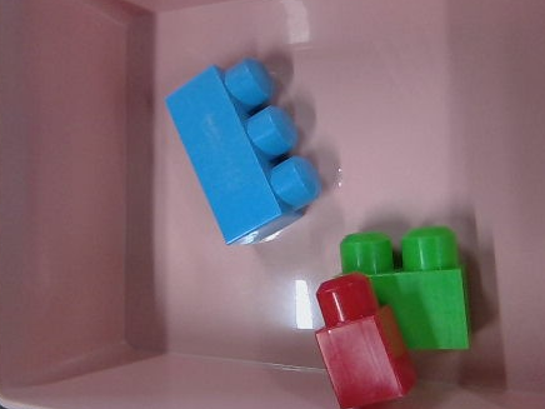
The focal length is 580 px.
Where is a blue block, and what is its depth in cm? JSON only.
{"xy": [235, 139], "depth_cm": 31.7}
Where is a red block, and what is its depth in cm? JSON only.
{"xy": [364, 352], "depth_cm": 26.1}
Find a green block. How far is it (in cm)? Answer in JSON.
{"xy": [425, 293], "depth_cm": 27.8}
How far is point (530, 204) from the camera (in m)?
0.290
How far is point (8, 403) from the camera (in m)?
0.296
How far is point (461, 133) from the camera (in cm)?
30.3
